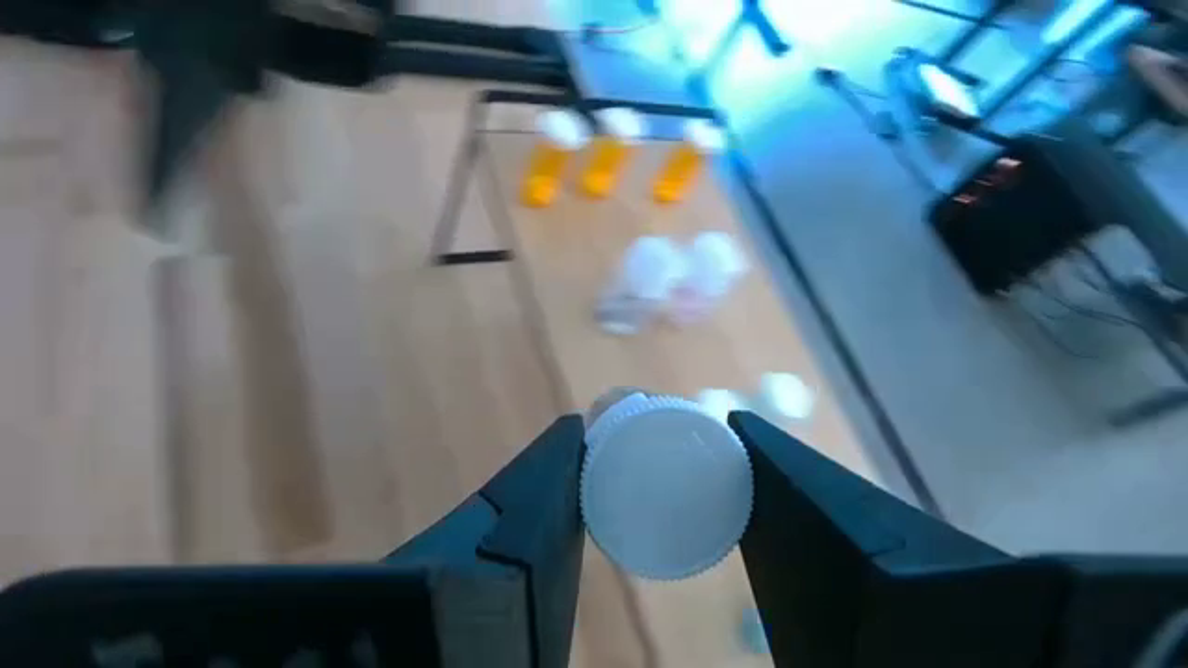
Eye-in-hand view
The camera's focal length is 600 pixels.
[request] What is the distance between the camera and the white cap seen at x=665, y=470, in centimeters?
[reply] 8.9 centimeters.
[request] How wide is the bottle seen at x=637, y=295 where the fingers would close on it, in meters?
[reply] 0.032 meters.
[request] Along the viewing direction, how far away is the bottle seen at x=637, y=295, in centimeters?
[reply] 34.3 centimeters.
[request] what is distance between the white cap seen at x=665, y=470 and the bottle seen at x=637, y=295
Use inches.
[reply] 10.2 inches.
